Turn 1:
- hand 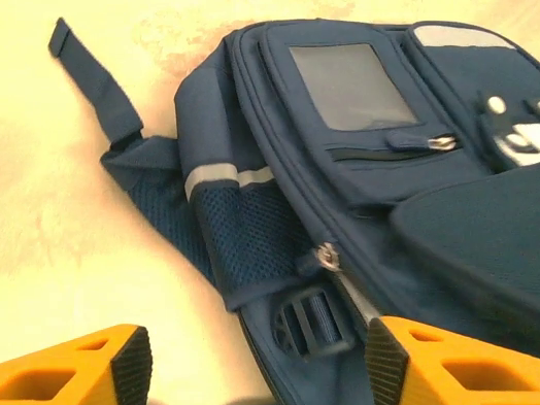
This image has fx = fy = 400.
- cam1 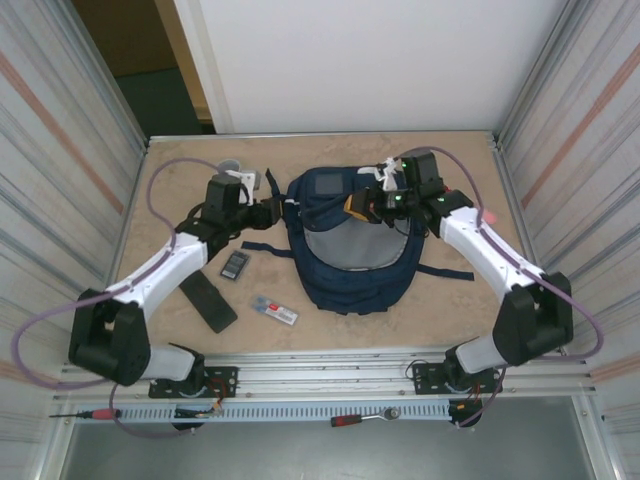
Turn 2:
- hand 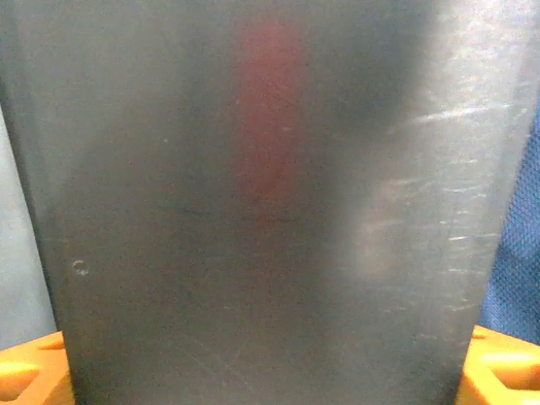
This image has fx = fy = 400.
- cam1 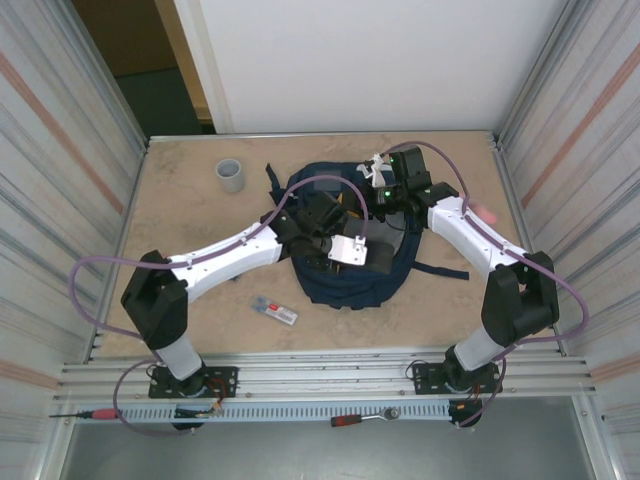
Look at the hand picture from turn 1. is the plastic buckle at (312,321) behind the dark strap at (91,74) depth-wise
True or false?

False.

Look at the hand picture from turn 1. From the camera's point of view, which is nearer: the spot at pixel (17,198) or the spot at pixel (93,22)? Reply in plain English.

Of the spot at pixel (17,198) and the spot at pixel (93,22), the camera is closer to the spot at pixel (17,198).

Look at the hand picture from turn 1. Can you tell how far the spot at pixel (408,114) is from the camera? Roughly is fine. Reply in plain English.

In camera coordinates, the spot at pixel (408,114) has a depth of 286 mm.

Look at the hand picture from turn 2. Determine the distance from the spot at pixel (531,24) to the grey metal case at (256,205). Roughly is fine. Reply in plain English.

The Euclidean distance from the spot at pixel (531,24) to the grey metal case at (256,205) measures 38 mm.

